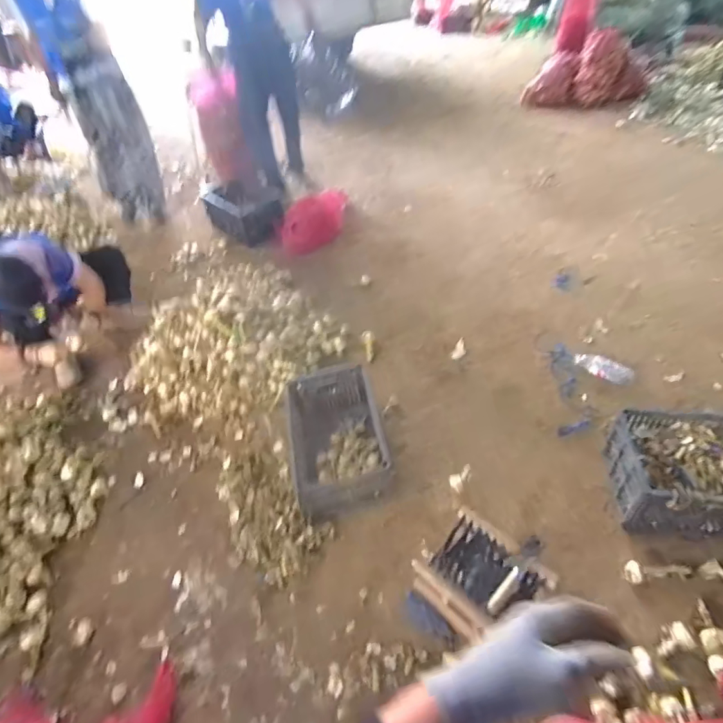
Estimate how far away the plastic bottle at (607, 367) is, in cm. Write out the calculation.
Opposite edges: (574, 355), (633, 380)
Real size: about 25.3 cm
Size in pixels = sqrt((633 - 574)^2 + (380 - 355)^2) = 64 px
Focal length: about 440 px
Distance from the camera = focal length * real size / size in pixels = 440 * 25.3 / 64 = 173.9 cm
